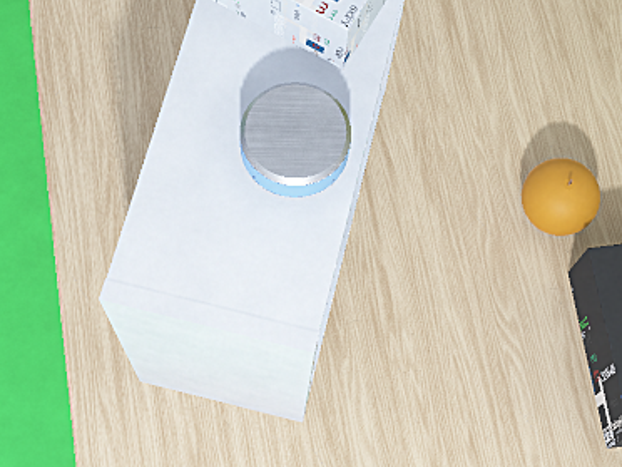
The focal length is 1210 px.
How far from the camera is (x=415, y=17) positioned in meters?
1.331

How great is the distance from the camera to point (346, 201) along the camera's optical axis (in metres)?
0.932

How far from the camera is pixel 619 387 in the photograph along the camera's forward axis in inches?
44.22

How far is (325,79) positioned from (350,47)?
1.38 inches

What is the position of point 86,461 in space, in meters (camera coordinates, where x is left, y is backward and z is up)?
(0.214, -1.170, -0.216)

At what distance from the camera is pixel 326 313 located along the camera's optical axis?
1.206m

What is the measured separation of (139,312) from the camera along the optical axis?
35.78 inches

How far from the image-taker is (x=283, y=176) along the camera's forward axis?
0.900m

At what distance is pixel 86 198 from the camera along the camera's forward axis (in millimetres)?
1252

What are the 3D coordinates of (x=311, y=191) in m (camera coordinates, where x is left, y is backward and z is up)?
(-0.001, -0.921, 0.032)

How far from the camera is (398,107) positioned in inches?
51.01

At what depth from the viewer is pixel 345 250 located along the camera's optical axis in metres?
1.244

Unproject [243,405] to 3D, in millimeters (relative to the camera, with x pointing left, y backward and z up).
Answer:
(65, -1182, -167)
